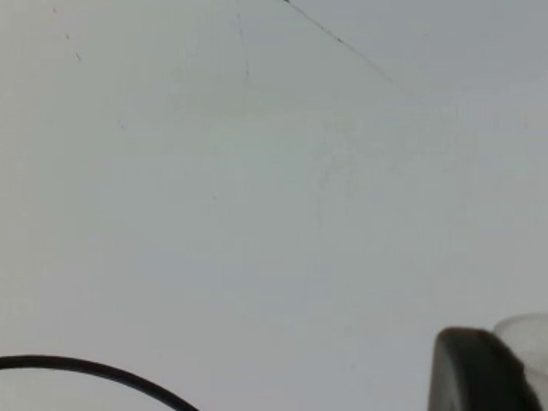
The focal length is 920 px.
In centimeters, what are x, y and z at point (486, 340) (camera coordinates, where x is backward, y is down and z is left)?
(-11.1, 1.6, -2.5)

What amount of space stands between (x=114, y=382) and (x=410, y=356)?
289 millimetres

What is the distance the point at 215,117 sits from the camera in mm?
692

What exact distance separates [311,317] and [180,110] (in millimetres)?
186

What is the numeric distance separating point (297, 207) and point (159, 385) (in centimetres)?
21.5

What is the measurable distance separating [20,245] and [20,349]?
0.102 m

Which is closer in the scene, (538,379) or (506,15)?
(538,379)

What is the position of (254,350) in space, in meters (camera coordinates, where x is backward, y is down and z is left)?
(-0.714, 0.111, 0.015)

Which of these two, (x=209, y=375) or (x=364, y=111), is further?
(x=209, y=375)

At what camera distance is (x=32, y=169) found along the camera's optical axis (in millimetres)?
814

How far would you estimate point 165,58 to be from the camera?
2.322 ft

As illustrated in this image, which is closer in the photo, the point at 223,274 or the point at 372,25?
the point at 372,25

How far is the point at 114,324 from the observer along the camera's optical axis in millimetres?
793

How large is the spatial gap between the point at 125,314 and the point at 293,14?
0.301 m

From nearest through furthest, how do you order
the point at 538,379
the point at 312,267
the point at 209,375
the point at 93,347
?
the point at 538,379, the point at 312,267, the point at 209,375, the point at 93,347

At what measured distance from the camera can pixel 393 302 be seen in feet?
2.097

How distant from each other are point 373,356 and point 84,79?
0.325 meters

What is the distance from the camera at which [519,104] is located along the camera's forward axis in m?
0.566

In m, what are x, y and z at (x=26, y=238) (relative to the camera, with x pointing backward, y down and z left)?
(-0.835, 0.030, 0.224)

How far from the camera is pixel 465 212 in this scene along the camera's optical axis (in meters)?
0.598

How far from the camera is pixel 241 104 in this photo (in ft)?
2.222

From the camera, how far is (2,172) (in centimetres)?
83.7

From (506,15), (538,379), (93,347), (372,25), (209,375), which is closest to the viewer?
(538,379)
